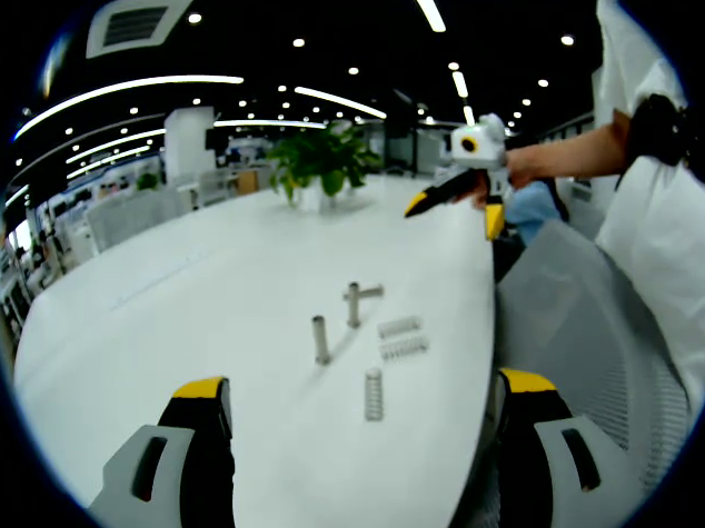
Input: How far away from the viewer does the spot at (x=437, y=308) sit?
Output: 31.3 cm
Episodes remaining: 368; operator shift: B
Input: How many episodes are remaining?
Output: 368 episodes.
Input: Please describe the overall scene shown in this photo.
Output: A white table stands in a large office-like room with a dark ceiling and bright strip lights. Several small metal pins and coiled springs lie on the table, with a leafy green plant farther back. Gripper jaws with yellow tips are visible at the lower edge, and a person at the right holds a similar device.
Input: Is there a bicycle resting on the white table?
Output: No, there is not.
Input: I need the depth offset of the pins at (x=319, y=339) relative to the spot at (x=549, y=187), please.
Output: -50.0 cm
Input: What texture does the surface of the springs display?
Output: A coiled, ridged texture.
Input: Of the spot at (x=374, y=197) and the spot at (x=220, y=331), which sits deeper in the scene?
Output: The spot at (x=374, y=197)
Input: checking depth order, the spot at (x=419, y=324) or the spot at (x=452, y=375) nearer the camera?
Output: The spot at (x=452, y=375)
